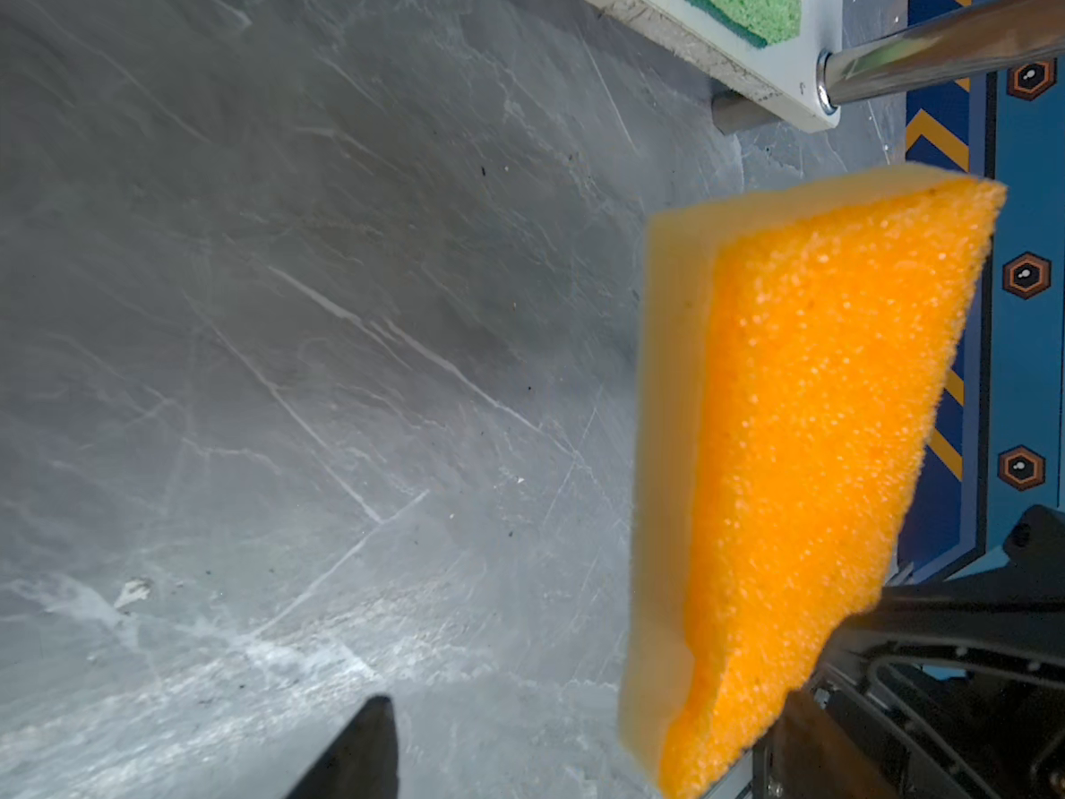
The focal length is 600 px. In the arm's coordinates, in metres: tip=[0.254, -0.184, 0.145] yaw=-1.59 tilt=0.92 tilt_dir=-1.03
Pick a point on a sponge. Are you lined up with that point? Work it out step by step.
Sponge: at (803, 462)
Where the gripper would land if it went straight down: (256, 558)
Offset right in the image ≈ 0.034 m
Offset up in the image ≈ 0.038 m
Image right, in the arm's axes = (cos(yaw), sin(yaw)) = (cos(-1.59), sin(-1.59)) = (-0.019, -1.000)
Image up, in the arm's axes = (-sin(yaw), cos(yaw)) = (1.000, -0.019)
Move = offset right × image right + offset up × image up = 0.034 × (-0.019, -1.000) + 0.038 × (1.000, -0.019) = (0.037, -0.035) m
Goal = tip + move = (0.254, -0.184) + (0.037, -0.035) = (0.291, -0.219) m
Distance to move = √(0.037² + (-0.035)²) = 0.051 m
Lined up (within 0.02 m)? 0.051 ≥ 0.02, so no
